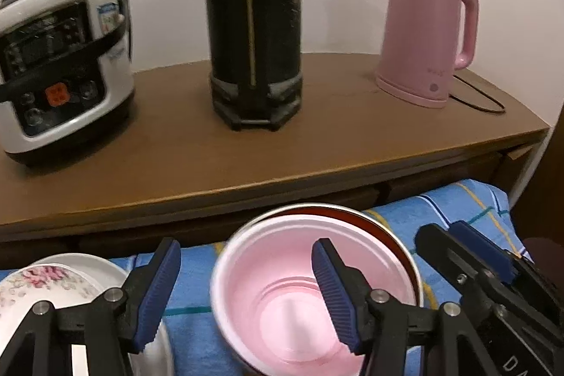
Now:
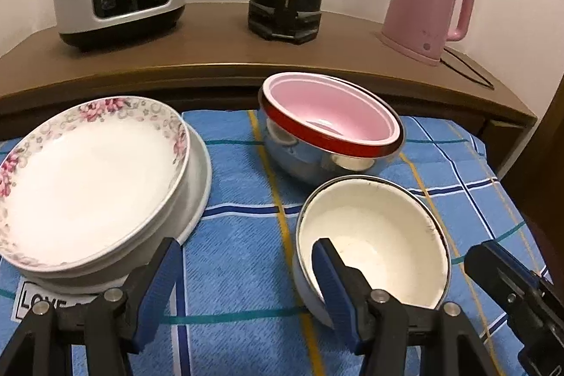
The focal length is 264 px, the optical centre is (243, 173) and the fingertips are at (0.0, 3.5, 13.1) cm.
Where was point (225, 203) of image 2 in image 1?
out of view
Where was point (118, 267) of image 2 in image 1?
out of view
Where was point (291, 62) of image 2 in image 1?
[264, 176]
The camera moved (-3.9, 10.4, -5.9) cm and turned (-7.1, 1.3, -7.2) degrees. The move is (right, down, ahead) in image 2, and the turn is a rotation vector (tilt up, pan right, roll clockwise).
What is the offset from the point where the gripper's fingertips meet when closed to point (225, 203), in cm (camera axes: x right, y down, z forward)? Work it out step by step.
In image 1: out of view, so can't triangulate
Estimated depth ≈ 19.7 cm
Right of the camera = (x − centre x) × depth / focal length = (225 − 243) × 19.7 / 264 = -1.3 cm
Down from the camera = (y − centre y) × depth / focal length = (203 − 173) × 19.7 / 264 = 2.2 cm
Offset = (right, down, depth) − fingertips = (-1.3, 2.2, 19.7) − (0.0, 3.5, 13.1) = (-1.3, -1.3, 6.6) cm
If I closed now, would that point be between the fingertips? no
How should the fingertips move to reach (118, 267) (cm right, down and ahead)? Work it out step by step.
In image 1: out of view, so can't triangulate
Estimated depth ≈ 14.3 cm
Right of the camera ≈ -7.7 cm
Down from the camera ≈ 5.8 cm
Offset = (right, down, depth) − fingertips = (-7.7, 5.8, 14.3) − (0.0, 3.5, 13.1) = (-7.7, 2.3, 1.2) cm
If I closed now, would that point be between the fingertips? no
